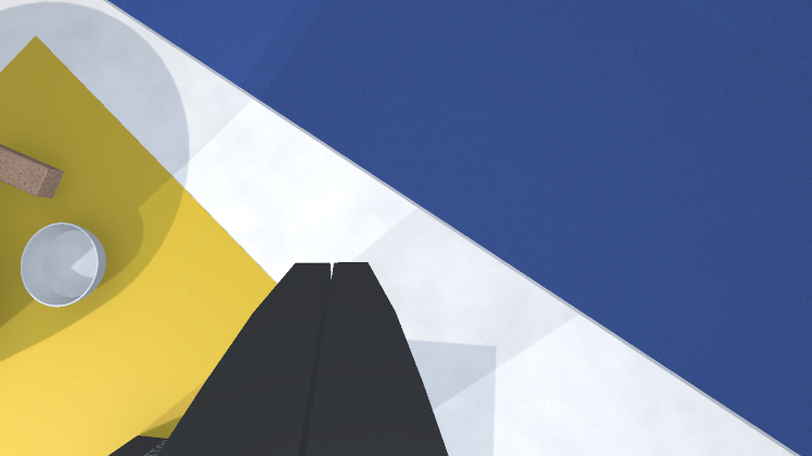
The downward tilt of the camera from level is 88 degrees.
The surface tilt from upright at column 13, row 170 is 90 degrees.
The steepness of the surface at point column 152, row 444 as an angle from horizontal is 90 degrees.
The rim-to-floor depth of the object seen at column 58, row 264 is 1.2 centimeters.
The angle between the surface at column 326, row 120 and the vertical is 90 degrees.
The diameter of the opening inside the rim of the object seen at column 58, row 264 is 5.1 centimeters.
